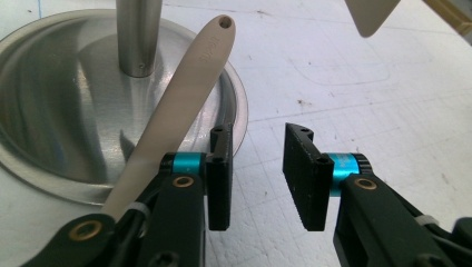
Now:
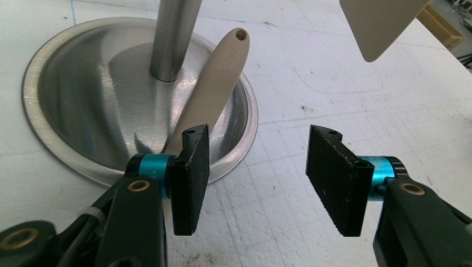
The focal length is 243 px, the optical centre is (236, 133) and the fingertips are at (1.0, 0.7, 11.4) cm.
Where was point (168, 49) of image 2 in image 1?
[133, 38]
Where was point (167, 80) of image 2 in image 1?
[138, 75]
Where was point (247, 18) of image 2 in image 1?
[238, 7]
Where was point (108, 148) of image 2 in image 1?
[82, 160]
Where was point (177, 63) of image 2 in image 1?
[148, 56]
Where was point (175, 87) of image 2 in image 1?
[150, 83]
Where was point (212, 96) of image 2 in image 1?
[190, 91]
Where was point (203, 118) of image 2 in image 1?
[179, 117]
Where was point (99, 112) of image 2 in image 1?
[68, 116]
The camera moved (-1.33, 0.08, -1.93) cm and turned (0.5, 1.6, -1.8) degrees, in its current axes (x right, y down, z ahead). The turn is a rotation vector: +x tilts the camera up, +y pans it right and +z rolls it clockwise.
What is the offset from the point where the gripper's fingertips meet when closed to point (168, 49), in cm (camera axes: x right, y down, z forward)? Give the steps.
In image 1: (133, 38)
Lens distortion: small
With the camera's turn undone = (133, 38) rotated by (-0.5, -1.6, 1.8) degrees = (128, 36)
Shift in x = 128 - 168 = -40 px
Pixels from centre = 128 - 236 = -108 px
Depth = (focal length * move right - pixels from centre * move ahead) / shift = (243 * (-1.33) - (-108) * (-1.93)) / (-40) = (-323.19 - 208.44) / (-40) = -531.63 / (-40) = 13.3 cm
Right of the camera = (x - centre x) * depth / focal length = (168 - 236) * 13.3 / 243 = -3.7 cm
Down from the camera = (y - centre y) * depth / focal length = (49 - 133) * 13.3 / 243 = -4.6 cm
Offset = (right, down, depth) - fingertips = (-3.7, -4.6, 13.3) - (1.0, 0.7, 11.4) = (-4.7, -5.3, 1.9) cm
Would the fingertips close on that exact spot? no
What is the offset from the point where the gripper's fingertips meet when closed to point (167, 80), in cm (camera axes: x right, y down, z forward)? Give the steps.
In image 1: (138, 75)
Lens distortion: small
With the camera's turn undone = (138, 75) rotated by (-0.5, -1.6, 1.8) degrees = (132, 73)
Shift in x = 132 - 167 = -35 px
Pixels from centre = 132 - 236 = -104 px
Depth = (focal length * move right - pixels from centre * move ahead) / shift = (243 * (-1.33) - (-104) * (-1.93)) / (-35) = (-323.19 - 200.72) / (-35) = -523.91 / (-35) = 15.0 cm
Right of the camera = (x - centre x) * depth / focal length = (167 - 236) * 15.0 / 243 = -4.3 cm
Down from the camera = (y - centre y) * depth / focal length = (80 - 133) * 15.0 / 243 = -3.3 cm
Offset = (right, down, depth) - fingertips = (-4.3, -3.3, 15.0) - (1.0, 0.7, 11.4) = (-5.3, -4.0, 3.6) cm
Would the fingertips close on that exact spot? no
